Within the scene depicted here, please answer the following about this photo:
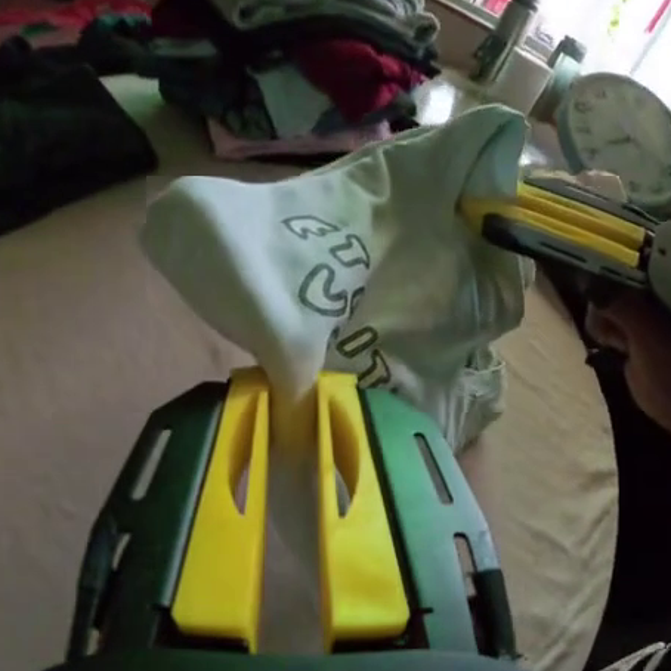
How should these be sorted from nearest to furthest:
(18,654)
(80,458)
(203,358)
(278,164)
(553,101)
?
(18,654)
(80,458)
(203,358)
(278,164)
(553,101)

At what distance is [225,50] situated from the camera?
382 mm

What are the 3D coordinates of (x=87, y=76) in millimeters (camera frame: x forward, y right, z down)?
(413, -302, -338)

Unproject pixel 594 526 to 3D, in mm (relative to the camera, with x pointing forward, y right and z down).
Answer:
(376, 288, 199)

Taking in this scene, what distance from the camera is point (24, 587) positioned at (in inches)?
7.57

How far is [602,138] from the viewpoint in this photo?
733mm

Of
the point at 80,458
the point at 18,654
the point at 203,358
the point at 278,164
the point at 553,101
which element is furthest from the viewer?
the point at 553,101

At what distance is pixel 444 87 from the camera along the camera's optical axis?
830mm

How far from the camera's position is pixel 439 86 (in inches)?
32.48

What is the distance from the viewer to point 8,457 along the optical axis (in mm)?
240

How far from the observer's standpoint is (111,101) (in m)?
0.413

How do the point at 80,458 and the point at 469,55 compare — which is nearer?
the point at 80,458

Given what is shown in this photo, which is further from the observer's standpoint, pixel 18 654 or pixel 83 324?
pixel 83 324

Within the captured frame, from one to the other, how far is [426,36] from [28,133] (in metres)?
0.505

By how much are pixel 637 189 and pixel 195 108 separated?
0.844m

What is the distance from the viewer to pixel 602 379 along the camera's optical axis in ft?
1.698

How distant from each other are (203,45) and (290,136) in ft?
0.522

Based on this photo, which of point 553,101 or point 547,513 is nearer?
point 547,513

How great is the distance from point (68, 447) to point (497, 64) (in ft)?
3.761

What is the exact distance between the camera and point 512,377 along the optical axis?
45.0 centimetres

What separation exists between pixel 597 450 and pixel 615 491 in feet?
0.180

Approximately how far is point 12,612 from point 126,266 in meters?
0.313

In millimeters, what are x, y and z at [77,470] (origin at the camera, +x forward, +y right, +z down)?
(255, -188, 96)
